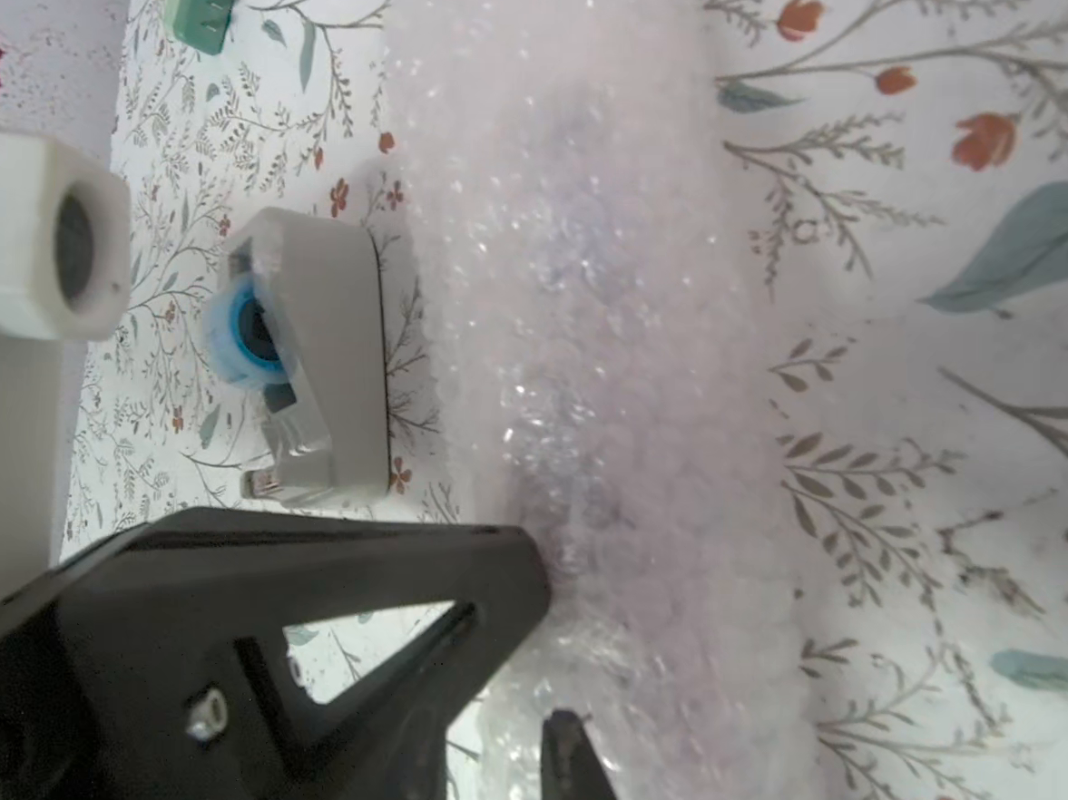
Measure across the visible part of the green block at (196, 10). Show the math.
Physical span ≈ 4.1 cm
Edges: (165, 0), (228, 21)
Span in the image = √((228 − 165)² + (21 − 0)²) = 66 px
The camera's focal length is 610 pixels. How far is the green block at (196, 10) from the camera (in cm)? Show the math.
Depth = focal length × physical span ÷ span in the image = 610 × 4.1 ÷ 66 = 37.9 cm
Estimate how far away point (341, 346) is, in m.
0.253
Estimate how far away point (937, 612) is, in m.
0.131
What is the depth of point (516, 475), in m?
0.142
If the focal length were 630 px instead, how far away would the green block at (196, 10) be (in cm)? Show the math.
Depth = focal length × physical span ÷ span in the image = 630 × 4.1 ÷ 66 = 39.1 cm
